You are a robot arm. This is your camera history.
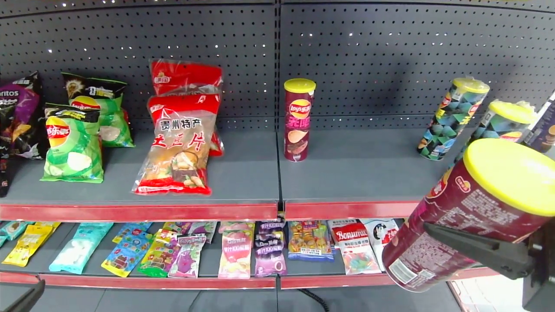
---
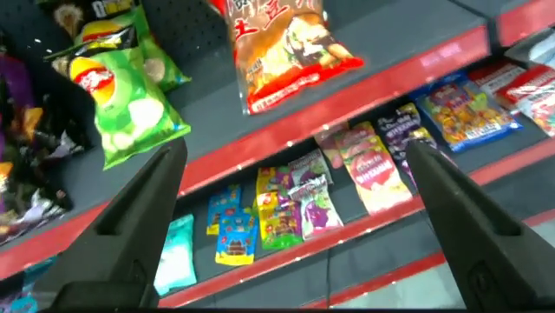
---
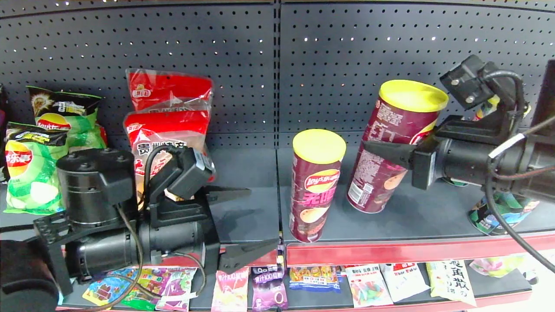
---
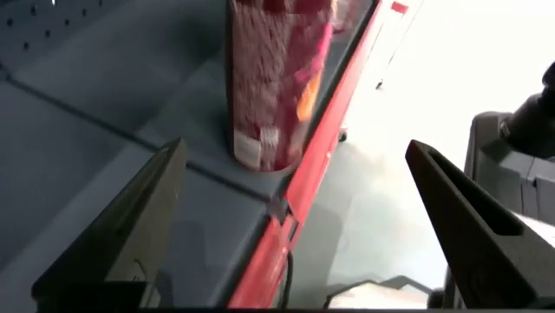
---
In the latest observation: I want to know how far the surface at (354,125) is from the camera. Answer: Estimated at 156.6 centimeters.
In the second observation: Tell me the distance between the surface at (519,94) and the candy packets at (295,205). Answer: Looks like 61.4 centimeters.
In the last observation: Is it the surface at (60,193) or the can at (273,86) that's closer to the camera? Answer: The can at (273,86) is closer to the camera.
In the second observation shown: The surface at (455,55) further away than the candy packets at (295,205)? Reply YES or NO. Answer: NO
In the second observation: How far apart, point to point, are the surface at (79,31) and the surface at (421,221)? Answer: Straight line: 109.2 centimeters.
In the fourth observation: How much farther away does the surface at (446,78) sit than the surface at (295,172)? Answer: Approximately 148.2 centimeters.
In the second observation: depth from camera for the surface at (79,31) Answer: Depth: 49.0 centimeters.
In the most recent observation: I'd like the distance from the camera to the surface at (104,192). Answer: Depth: 22.6 centimeters.
